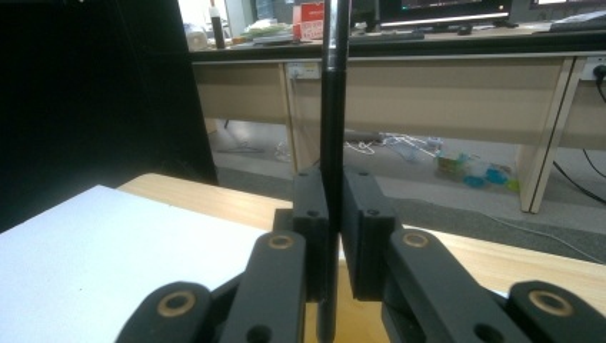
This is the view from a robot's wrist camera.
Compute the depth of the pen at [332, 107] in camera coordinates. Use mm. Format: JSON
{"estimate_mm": 93}

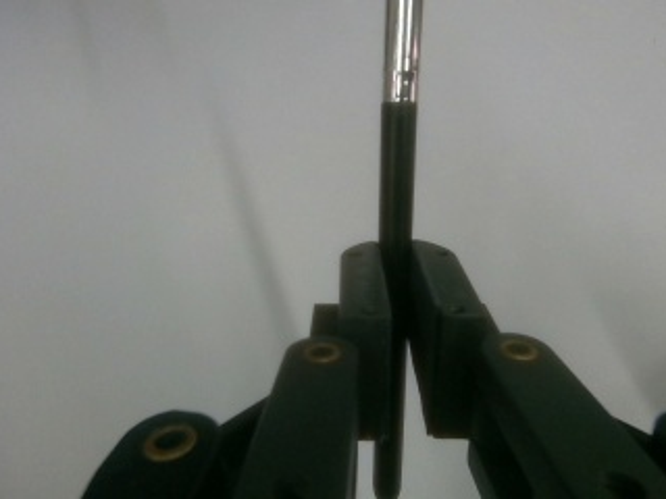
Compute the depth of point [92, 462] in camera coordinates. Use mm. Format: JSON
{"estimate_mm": 171}

